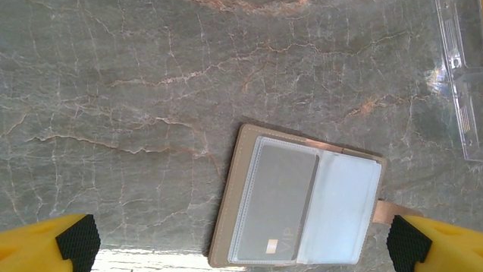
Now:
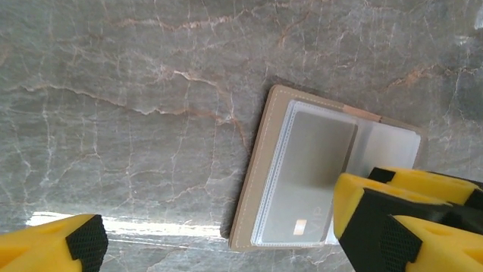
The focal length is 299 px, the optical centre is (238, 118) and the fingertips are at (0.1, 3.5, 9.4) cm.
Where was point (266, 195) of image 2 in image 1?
[240, 217]
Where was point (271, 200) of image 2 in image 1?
[245, 221]
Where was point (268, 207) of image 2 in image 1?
[242, 227]
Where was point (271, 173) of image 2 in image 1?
[244, 198]
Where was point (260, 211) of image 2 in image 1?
[235, 231]
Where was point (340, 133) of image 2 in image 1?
[304, 162]
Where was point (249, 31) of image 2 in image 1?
[216, 81]
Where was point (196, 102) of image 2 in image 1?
[175, 141]
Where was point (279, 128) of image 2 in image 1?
[249, 160]
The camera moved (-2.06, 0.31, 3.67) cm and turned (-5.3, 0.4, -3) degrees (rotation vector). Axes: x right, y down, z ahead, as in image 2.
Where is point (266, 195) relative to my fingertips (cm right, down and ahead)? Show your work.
Match in image 1: (240, 217)
Lens distortion: small
Corrected for the turn = (240, 217) rotated by (5.3, -0.4, 3) degrees = (234, 187)
Disparity in x = 234 − 266 = -32 px
Pixels from centre = 234 − 238 = -4 px
Depth = (focal length × move right − pixels from centre × move ahead) / disparity = (299 × (-2.06) − (-4) × 3.67) / (-32) = (-615.94 − (-14.68)) / (-32) = -601.26 / (-32) = 18.8 cm
Right of the camera = (x − centre x) × depth / focal length = (266 − 238) × 18.8 / 299 = 1.8 cm
Down from the camera = (y − centre y) × depth / focal length = (195 − 118) × 18.8 / 299 = 4.8 cm
Offset = (right, down, depth) − fingertips = (1.8, 4.8, 18.8) − (0.1, 3.5, 9.4) = (1.7, 1.3, 9.4) cm
Would closing now pinch that exact spot? no
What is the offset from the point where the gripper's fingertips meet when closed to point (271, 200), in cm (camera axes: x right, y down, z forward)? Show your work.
Match in image 1: (245, 221)
Lens distortion: small
Corrected for the turn = (245, 221) rotated by (5.3, -0.4, 3) degrees = (238, 191)
Disparity in x = 238 − 271 = -33 px
Pixels from centre = 238 − 238 = 0 px
Depth = (focal length × move right − pixels from centre × move ahead) / disparity = (299 × (-2.06) − 0 × 3.67) / (-33) = (-615.94 − 0) / (-33) = -615.94 / (-33) = 18.7 cm
Right of the camera = (x − centre x) × depth / focal length = (271 − 238) × 18.7 / 299 = 2.1 cm
Down from the camera = (y − centre y) × depth / focal length = (200 − 118) × 18.7 / 299 = 5.1 cm
Offset = (right, down, depth) − fingertips = (2.1, 5.1, 18.7) − (0.1, 3.5, 9.4) = (2.0, 1.6, 9.3) cm
Would closing now pinch that exact spot? no
